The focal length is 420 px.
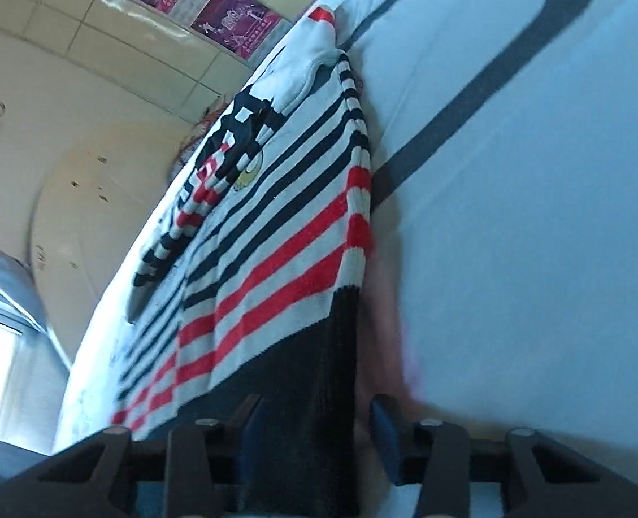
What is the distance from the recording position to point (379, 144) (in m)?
0.238

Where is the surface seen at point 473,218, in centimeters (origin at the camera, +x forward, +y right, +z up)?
(15.7, 6.0, 1.7)

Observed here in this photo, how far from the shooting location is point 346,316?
0.168m

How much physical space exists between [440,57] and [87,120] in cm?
258.9

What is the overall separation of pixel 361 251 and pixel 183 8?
9.520ft

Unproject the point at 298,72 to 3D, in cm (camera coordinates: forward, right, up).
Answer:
(39.7, -2.0, 18.9)

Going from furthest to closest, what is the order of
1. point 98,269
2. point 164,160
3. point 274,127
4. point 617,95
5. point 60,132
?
point 164,160
point 60,132
point 98,269
point 274,127
point 617,95

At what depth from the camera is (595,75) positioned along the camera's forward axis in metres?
0.130

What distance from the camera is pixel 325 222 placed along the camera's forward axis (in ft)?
0.717

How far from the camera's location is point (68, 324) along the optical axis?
52.36 inches

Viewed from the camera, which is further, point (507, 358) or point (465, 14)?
point (465, 14)

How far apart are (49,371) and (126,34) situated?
7.526 feet

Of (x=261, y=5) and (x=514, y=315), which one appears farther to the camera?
(x=261, y=5)

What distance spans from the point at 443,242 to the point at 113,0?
10.004 ft

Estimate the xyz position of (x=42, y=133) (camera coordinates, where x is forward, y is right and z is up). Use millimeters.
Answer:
(1889, -1497, 738)

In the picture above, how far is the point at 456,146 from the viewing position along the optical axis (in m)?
0.184

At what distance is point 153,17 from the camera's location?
2.362 m

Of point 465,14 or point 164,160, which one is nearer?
point 465,14

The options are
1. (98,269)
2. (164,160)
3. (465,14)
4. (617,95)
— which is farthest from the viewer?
(164,160)

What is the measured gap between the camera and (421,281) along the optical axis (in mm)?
164

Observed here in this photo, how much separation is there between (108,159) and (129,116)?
652mm

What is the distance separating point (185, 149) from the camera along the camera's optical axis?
2.117 m

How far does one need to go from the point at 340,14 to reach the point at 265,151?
8.64 inches
